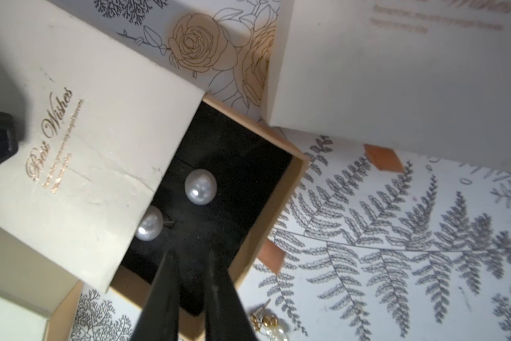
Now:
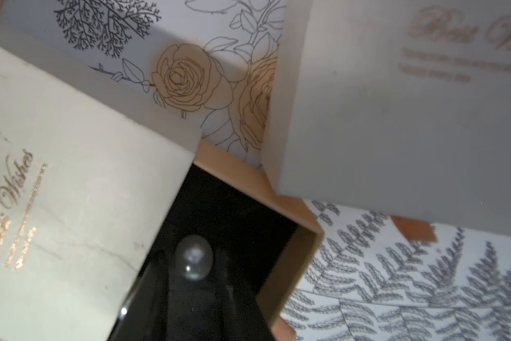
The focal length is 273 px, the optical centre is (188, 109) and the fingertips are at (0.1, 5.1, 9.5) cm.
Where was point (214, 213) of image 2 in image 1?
[220, 153]
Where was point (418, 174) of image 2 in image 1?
[387, 110]
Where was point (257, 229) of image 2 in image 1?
[255, 166]
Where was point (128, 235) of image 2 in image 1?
[147, 161]
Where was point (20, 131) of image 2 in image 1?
[62, 72]
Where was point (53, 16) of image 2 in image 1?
out of view
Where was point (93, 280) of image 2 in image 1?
[117, 199]
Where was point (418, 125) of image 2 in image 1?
[386, 68]
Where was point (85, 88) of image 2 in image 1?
[117, 38]
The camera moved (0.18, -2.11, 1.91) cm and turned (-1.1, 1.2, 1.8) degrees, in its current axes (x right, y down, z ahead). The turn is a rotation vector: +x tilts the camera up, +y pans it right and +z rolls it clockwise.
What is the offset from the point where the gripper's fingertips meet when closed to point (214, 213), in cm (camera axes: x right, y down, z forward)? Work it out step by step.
In image 1: (220, 153)
Lens distortion: small
With the camera's turn undone = (220, 153) rotated by (1.1, -1.2, -1.8) degrees = (215, 147)
Disparity in y = 147 − 213 = -66 px
Pixels from centre = 147 − 109 = 38 px
Depth = (focal length × move down − pixels from centre × move ahead) / disparity = (273 × (-2.11) − 38 × 1.91) / (-66) = (-576.03 − 72.58) / (-66) = -648.61 / (-66) = 9.8 cm
Right of the camera ≈ 0.9 cm
Down from the camera ≈ 3.5 cm
Offset = (right, down, depth) − fingertips = (0.9, 3.5, 9.8) − (0.1, 5.1, 9.5) = (0.8, -1.6, 0.3) cm
Between the fingers? maybe
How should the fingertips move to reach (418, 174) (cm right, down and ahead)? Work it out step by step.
In image 1: (387, 110)
Lens distortion: small
With the camera's turn undone = (387, 110) rotated by (1.1, -1.2, -1.8) degrees = (378, 99)
Disparity in y = 99 − 174 = -75 px
Pixels from centre = 99 − 109 = -10 px
Depth = (focal length × move down − pixels from centre × move ahead) / disparity = (273 × (-2.11) − (-10) × 1.91) / (-75) = (-576.03 − (-19.1)) / (-75) = -556.93 / (-75) = 7.4 cm
Right of the camera ≈ 6.3 cm
Down from the camera ≈ 1.6 cm
Offset = (right, down, depth) − fingertips = (6.3, 1.6, 7.4) − (0.1, 5.1, 9.5) = (6.2, -3.5, -2.1) cm
Between the fingers? no
